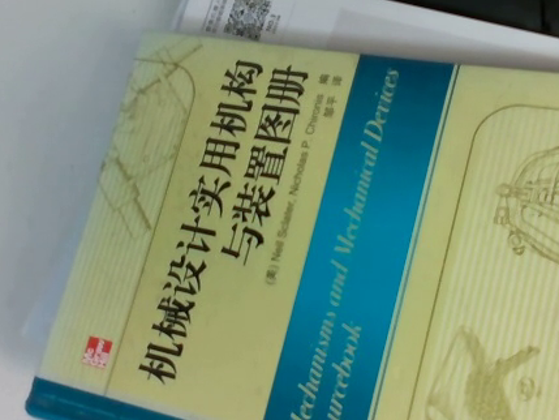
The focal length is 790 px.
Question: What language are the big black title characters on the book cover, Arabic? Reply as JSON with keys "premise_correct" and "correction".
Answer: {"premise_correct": false, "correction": "The big black title characters are Chinese, not Arabic."}

Question: Given point 481,406 and point 299,127, return the one farther from the camera.
Answer: point 299,127

Question: I want to know how far the yellow-green book at 321,268 is from the camera. Roughly is fine.
Answer: 0.33 metres

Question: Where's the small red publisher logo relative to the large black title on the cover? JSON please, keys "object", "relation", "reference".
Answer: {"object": "small red publisher logo", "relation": "next to, on the left", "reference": "lower end of the large black title"}

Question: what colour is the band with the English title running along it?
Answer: Blue, slightly teal

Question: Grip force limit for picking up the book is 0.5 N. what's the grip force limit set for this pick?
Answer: The grip force limit is 0.5 N.

